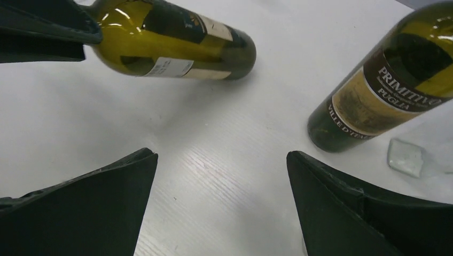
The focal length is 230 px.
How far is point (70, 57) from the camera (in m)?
0.179
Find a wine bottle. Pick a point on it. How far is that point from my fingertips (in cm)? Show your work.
Where the fingertips would meet: pixel (220, 155), depth ≈ 14.9 cm
Wine bottle: pixel (397, 85), depth ≈ 18.1 cm
Ahead = object depth - fingertip depth = 18.1 - 14.9 = 3.2 cm
Right of the fingertips ≈ 14.0 cm
Down from the fingertips ≈ -5.1 cm
Straight-line distance = √(ahead² + right² + down²) = √(3.2² + 14.0² + (-5.1)²) = 15.2 cm
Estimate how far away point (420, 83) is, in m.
0.171
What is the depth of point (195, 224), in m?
0.286
